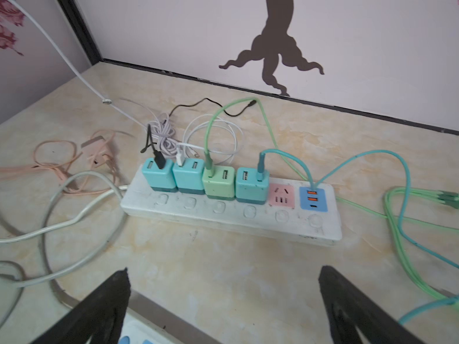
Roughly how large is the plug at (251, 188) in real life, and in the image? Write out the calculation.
Physical span ≈ 4.6 cm
Edges: (250, 203), (253, 168)
Span in pixels = sqrt((253 - 250)^2 + (203 - 168)^2) = 35 px
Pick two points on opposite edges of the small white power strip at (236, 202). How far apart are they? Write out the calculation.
Physical span ≈ 29.9 cm
Edges: (127, 189), (339, 216)
Span in pixels = sqrt((339 - 127)^2 + (216 - 189)^2) = 214 px
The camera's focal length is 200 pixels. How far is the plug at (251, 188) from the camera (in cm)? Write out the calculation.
Distance from the camera = focal length * physical span / span in pixels = 200 * 4.6 / 35 = 26.3 cm
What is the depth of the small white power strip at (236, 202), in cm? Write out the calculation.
Distance from the camera = focal length * physical span / span in pixels = 200 * 29.9 / 214 = 27.9 cm
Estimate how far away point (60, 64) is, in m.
0.604
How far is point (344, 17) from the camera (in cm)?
36.6
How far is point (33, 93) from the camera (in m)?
0.563
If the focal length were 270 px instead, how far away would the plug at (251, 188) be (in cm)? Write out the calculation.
Distance from the camera = focal length * physical span / span in pixels = 270 * 4.6 / 35 = 35.5 cm
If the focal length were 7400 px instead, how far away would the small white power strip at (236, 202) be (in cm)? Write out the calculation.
Distance from the camera = focal length * physical span / span in pixels = 7400 * 29.9 / 214 = 1033.9 cm
